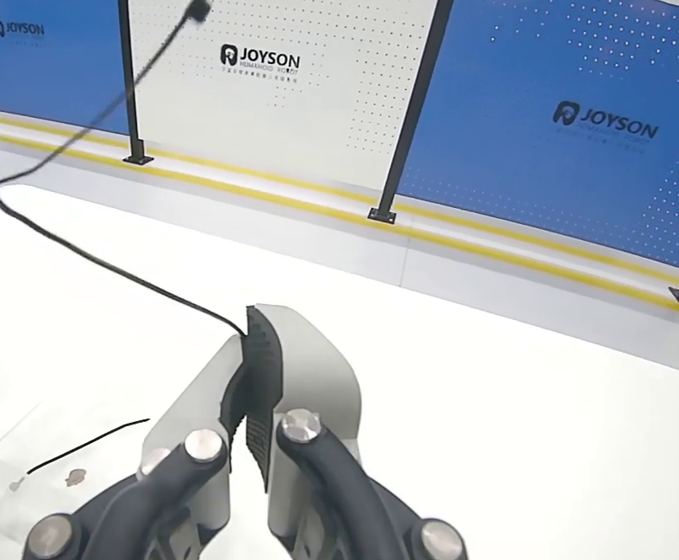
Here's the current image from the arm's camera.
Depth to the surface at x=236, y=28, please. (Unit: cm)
Depth: 178.2 cm.
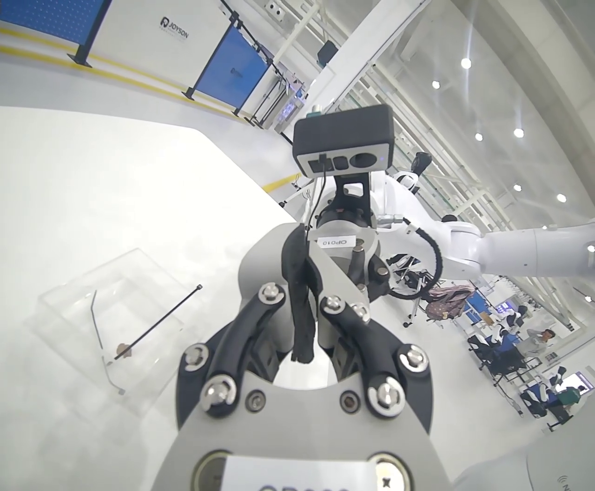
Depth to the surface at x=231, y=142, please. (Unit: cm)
Depth: 276.4 cm.
